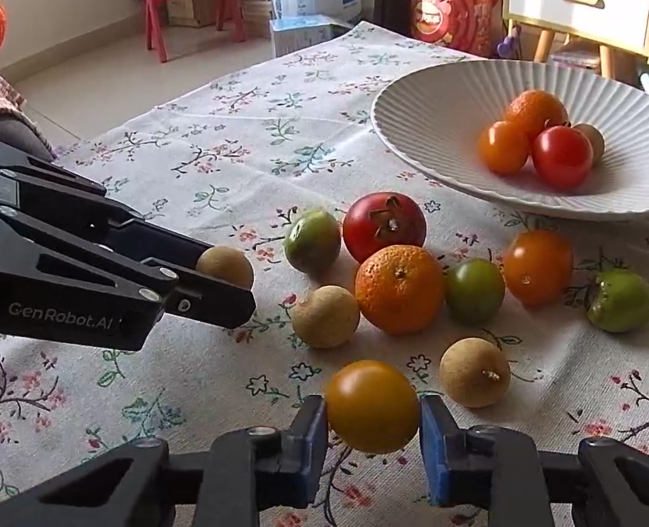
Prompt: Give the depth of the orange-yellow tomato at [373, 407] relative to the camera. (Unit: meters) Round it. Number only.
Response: 0.11

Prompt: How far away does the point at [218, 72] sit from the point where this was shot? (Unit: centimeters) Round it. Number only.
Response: 122

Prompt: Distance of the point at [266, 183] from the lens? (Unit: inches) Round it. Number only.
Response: 10

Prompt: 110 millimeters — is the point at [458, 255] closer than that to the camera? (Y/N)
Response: N

